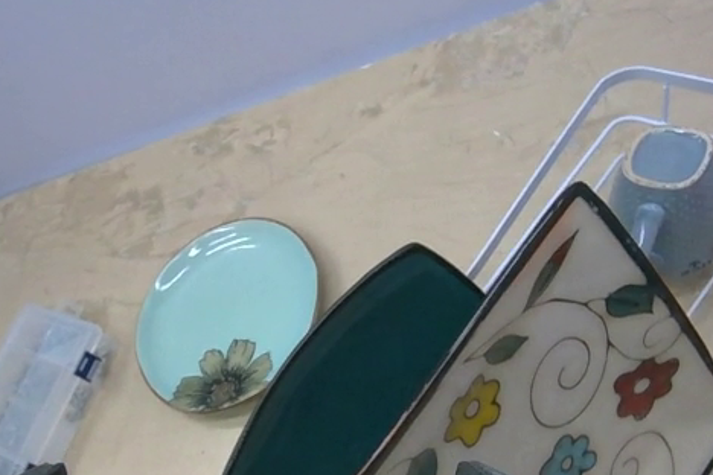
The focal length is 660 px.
Because of the flowered square plate at pixel 579,396, which side of the frame is the safe lane, left or right?
Answer:
left
Would shoving the grey-blue mug at pixel 669,198 leftward bring it closer to the middle of the picture?
Answer:
yes
